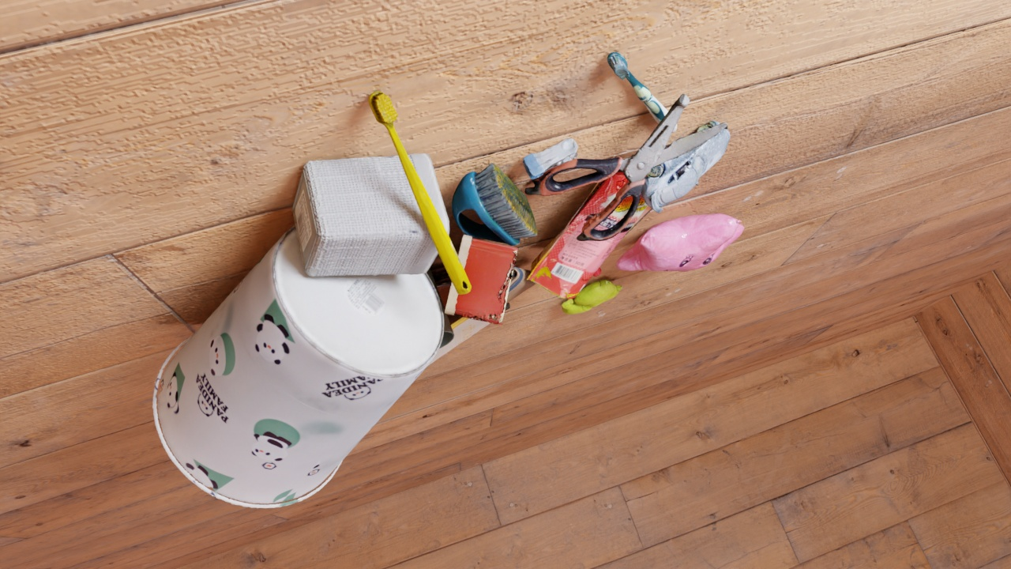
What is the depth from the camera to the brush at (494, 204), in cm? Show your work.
Edge pixels: (452, 209), (531, 209)
Physical size across the view ≈ 8.4 cm
Apparent size = 531 - 452 = 79 px
Focal length ≈ 720 px
Depth = focal length * physical size / apparent size = 720 * 8.4 / 79 = 76.6 cm
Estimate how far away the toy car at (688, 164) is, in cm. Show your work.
Edge pixels: (646, 202), (728, 129)
Physical size across the view ≈ 12.4 cm
Apparent size = sqrt((728 - 646)^2 + (202 - 129)^2) = 110 px
Depth = focal length * physical size / apparent size = 720 * 12.4 / 110 = 81.2 cm
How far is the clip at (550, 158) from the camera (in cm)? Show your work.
Edge pixels: (526, 170), (577, 144)
Physical size across the view ≈ 5.8 cm
Apparent size = sqrt((577 - 526)^2 + (170 - 144)^2) = 57 px
Depth = focal length * physical size / apparent size = 720 * 5.8 / 57 = 73.3 cm
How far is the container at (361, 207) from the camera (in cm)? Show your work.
Edge pixels: (294, 218), (449, 218)
Physical size across the view ≈ 14.0 cm
Apparent size = 449 - 294 = 155 px
Depth = focal length * physical size / apparent size = 720 * 14.0 / 155 = 65.0 cm
